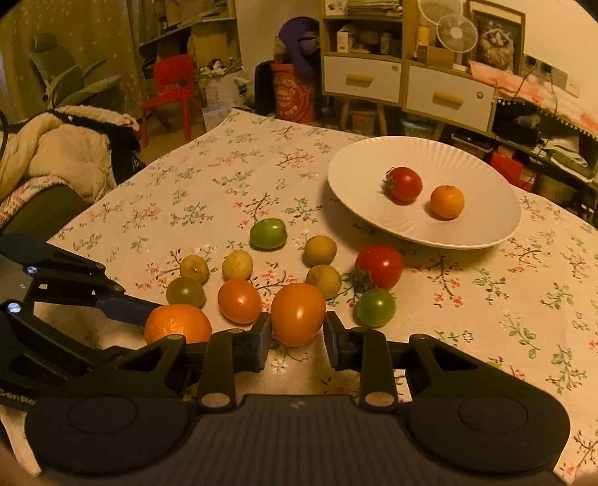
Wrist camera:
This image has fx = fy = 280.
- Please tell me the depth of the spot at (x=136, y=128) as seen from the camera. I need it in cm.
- 56.3 cm
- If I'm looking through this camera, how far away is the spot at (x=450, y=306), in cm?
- 19.4 cm
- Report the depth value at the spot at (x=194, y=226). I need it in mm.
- 289 mm
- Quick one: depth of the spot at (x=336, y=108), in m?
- 1.269 m
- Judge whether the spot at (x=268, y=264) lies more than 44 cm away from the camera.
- no
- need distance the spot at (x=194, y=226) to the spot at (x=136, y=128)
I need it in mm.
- 492 mm
